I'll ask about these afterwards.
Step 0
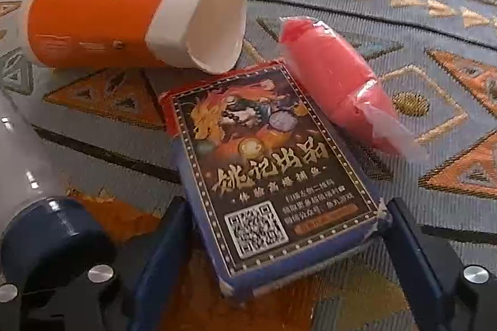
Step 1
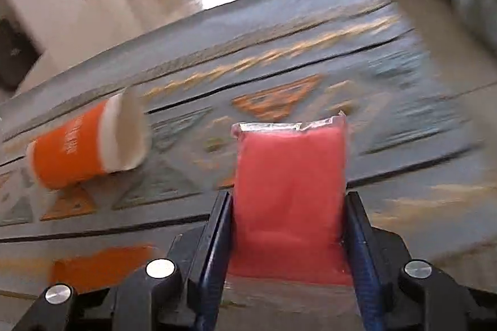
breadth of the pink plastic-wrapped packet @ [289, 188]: 3.5cm
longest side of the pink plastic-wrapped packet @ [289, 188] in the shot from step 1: 5.3cm
